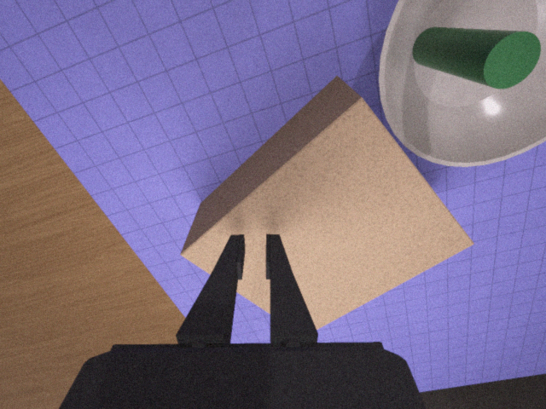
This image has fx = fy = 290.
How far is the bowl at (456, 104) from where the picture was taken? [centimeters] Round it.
Depth: 20 centimeters.
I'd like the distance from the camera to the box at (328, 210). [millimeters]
173 millimeters, roughly.
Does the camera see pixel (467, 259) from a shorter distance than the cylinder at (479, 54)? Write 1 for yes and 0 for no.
0
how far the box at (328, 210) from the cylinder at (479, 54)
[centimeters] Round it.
I'd say 10 centimeters.
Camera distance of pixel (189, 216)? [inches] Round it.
I'd say 10 inches.
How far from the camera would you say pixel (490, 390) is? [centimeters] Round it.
Its depth is about 51 centimeters.
